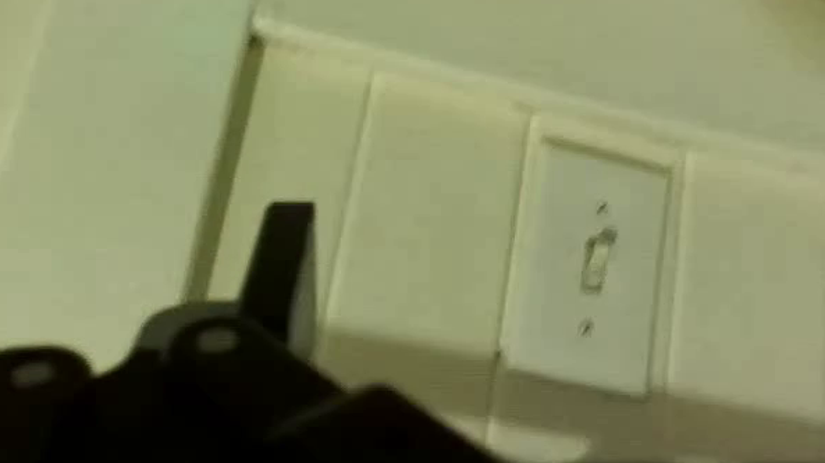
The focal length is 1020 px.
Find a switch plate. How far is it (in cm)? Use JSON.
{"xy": [591, 232], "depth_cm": 49.9}
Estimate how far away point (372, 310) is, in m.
0.47
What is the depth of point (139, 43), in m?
0.50
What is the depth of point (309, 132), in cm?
49.9
